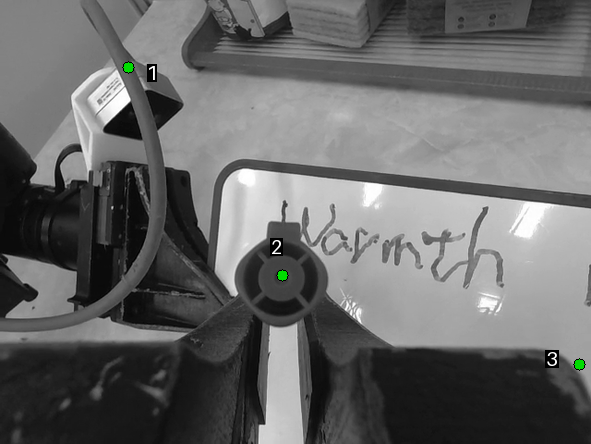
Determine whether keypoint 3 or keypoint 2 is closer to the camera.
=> Keypoint 2 is in front.
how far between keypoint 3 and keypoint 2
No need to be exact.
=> Around 161 millimeters.
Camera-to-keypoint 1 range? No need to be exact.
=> Around 157 millimeters.
